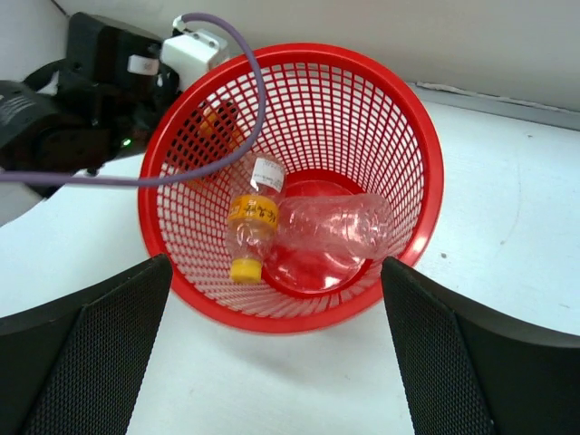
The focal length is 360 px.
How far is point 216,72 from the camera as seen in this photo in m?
0.344

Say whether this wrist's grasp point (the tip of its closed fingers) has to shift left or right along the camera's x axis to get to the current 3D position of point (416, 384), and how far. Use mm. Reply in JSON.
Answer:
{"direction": "right", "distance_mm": 45}

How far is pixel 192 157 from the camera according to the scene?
1.236 feet

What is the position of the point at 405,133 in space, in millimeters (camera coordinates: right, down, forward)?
(107, -83, 330)

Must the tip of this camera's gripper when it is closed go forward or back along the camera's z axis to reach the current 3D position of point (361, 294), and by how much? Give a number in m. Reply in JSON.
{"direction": "forward", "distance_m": 0.098}

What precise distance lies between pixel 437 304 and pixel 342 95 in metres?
0.305

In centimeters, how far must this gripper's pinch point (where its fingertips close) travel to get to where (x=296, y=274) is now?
32.6

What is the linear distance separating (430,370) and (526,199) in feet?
1.495

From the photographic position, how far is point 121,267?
54.1cm

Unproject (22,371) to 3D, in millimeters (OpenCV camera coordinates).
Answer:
(-52, 29, 68)

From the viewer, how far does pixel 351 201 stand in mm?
352

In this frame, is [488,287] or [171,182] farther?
[488,287]

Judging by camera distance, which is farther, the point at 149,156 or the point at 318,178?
the point at 318,178

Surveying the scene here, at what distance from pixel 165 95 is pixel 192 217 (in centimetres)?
12.3

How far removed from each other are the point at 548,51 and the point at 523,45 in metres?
0.029

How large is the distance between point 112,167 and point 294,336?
1.355 ft

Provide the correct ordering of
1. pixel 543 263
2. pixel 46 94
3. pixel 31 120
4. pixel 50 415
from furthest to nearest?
pixel 543 263 → pixel 46 94 → pixel 31 120 → pixel 50 415

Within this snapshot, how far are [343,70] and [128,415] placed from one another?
0.311m

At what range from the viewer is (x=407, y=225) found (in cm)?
29.9

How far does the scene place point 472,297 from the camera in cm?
43.8

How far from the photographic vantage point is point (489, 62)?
1.494 ft

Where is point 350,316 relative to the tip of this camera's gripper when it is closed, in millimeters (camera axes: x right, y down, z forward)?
(47, 48, 94)

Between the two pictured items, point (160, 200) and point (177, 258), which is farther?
point (160, 200)

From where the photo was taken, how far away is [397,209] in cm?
33.3

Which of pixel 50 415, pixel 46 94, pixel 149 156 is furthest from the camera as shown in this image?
pixel 149 156

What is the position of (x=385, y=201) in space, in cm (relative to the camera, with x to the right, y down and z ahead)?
(9.3, -2.1, 34.8)

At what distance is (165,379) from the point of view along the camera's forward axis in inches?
18.96
